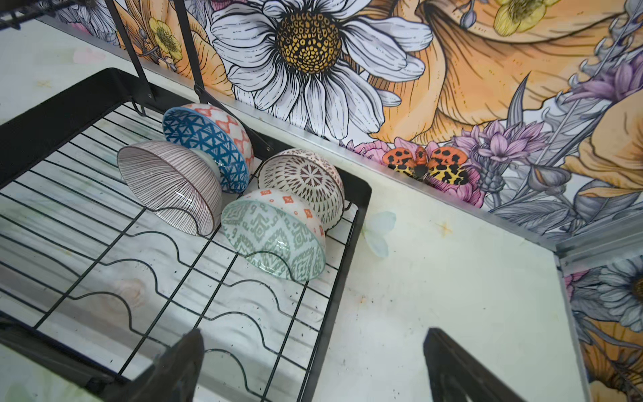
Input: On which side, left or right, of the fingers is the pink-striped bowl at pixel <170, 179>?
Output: left
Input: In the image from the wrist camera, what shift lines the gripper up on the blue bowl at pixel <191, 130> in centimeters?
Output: left by 13.6 centimeters, up by 5.1 centimeters
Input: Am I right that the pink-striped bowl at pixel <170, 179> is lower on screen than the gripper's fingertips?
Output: no
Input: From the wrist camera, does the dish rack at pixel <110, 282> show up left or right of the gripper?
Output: left
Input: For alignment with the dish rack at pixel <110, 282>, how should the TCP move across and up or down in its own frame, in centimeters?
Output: left by 22.6 centimeters, down by 9.0 centimeters
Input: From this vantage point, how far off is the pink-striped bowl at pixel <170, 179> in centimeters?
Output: 28.3 centimeters
